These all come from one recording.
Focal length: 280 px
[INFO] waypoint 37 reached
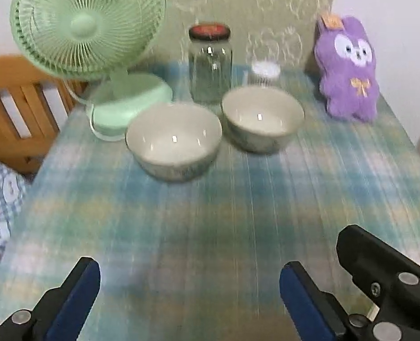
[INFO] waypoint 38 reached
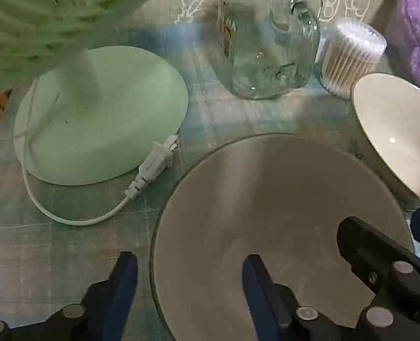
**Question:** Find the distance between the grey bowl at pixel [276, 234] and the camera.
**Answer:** Approximately 15.4 centimetres

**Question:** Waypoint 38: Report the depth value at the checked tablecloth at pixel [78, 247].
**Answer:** Approximately 17.0 centimetres

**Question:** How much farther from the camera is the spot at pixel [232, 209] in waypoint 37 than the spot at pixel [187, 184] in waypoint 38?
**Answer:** 23.7 centimetres

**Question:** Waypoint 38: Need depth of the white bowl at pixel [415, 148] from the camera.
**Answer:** Approximately 19.7 centimetres

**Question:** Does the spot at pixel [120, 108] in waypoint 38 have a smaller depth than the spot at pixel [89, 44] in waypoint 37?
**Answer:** Yep

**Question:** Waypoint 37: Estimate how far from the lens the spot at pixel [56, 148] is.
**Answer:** Approximately 43.4 centimetres

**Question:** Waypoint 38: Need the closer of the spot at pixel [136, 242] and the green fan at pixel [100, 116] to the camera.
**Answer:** The spot at pixel [136, 242]

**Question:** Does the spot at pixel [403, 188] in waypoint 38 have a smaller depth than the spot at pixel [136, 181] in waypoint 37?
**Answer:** Yep

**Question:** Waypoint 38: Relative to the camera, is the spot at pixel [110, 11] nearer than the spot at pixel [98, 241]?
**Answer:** Yep

